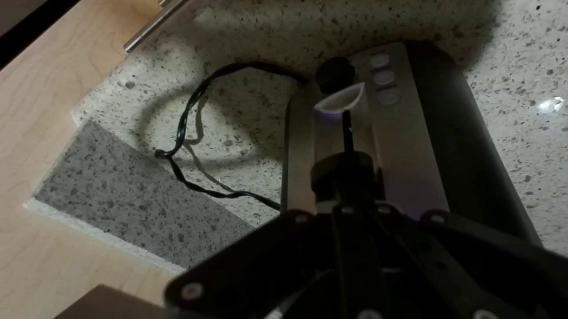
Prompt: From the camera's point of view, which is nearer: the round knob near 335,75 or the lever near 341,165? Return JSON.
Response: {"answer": "lever"}

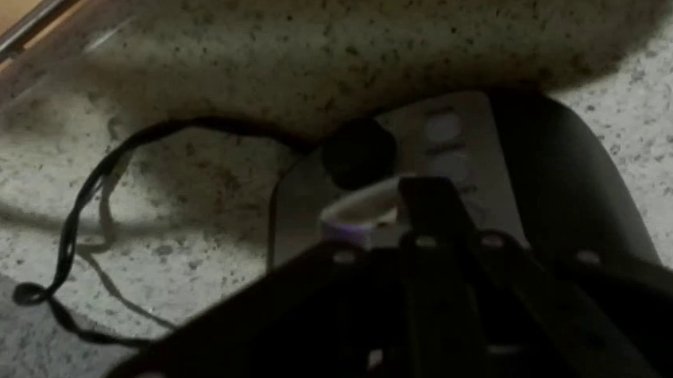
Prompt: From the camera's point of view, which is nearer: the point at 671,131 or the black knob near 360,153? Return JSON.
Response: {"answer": "black knob near 360,153"}

